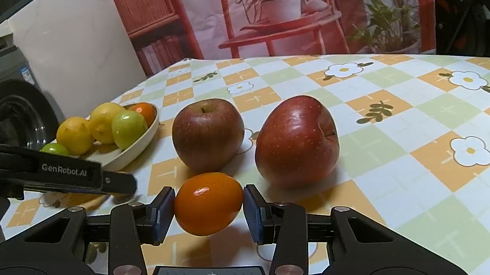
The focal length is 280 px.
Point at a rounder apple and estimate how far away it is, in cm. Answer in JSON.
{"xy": [298, 146], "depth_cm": 16.1}
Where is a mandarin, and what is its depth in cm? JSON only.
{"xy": [208, 201], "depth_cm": 13.0}
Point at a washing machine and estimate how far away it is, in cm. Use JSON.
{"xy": [5, 108], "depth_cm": 99.4}
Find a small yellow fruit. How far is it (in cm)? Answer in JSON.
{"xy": [73, 134], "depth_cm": 34.2}
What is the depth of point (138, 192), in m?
0.26
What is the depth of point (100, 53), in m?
1.19
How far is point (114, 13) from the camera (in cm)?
110.5
